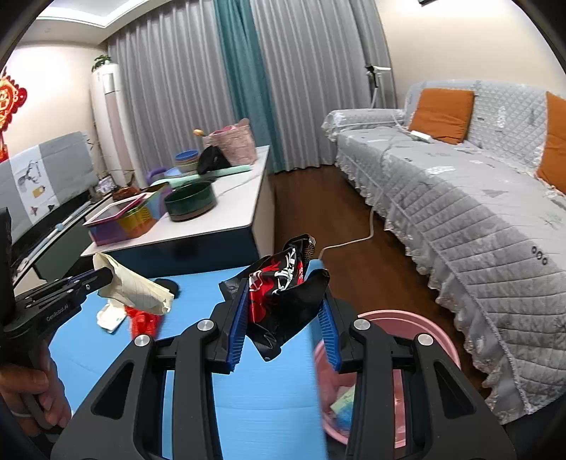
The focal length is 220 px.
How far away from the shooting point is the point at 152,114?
5.876ft

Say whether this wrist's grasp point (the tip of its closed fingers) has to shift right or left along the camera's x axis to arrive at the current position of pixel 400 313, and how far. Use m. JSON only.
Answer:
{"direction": "right", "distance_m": 0.208}

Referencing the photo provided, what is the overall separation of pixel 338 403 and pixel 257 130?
83.55 inches

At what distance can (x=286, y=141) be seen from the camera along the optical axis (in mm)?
2066

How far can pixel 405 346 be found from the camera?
6.6 centimetres

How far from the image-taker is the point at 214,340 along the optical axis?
7.1 centimetres

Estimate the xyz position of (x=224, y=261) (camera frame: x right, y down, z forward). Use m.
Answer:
(-0.129, 0.064, 0.464)

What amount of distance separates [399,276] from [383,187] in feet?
1.31

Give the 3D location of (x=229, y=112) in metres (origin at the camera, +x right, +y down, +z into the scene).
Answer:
(-0.537, -1.196, 1.887)

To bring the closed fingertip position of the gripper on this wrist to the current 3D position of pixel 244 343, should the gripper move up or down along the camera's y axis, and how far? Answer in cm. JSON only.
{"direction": "down", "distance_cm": 13.5}

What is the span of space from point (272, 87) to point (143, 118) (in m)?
1.45

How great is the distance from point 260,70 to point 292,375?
227.4 centimetres

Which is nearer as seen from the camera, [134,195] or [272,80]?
[134,195]

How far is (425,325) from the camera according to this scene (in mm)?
296

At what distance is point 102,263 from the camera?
16.8 centimetres

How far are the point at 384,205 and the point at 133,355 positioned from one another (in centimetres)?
101.5

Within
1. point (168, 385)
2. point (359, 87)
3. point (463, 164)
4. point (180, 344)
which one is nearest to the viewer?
point (180, 344)

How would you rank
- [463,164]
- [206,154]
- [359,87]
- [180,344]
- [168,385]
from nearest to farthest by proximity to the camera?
1. [180,344]
2. [168,385]
3. [463,164]
4. [206,154]
5. [359,87]

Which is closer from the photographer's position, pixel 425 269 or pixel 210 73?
pixel 425 269

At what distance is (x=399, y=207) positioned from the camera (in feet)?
2.53

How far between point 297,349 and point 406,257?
2.487ft

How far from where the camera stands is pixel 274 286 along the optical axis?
10.7 centimetres

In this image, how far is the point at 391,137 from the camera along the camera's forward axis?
106.4cm

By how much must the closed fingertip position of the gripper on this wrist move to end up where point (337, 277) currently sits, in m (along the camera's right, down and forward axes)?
(0.216, 0.141, 0.702)

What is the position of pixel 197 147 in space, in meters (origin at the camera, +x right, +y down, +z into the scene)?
(-0.897, -0.896, 2.037)

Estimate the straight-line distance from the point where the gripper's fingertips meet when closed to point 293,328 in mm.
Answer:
28

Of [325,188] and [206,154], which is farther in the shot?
[325,188]
